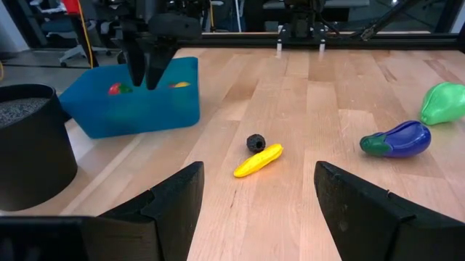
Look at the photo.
What's the grasp width for the purple eggplant at x=402, y=142, in metres? Digits only. 0.031
What does the purple eggplant at x=402, y=142 measure lengthwise, in metres? Digits only. 0.065
Camera distance of the purple eggplant at x=402, y=142, in metres? Digits only. 0.248
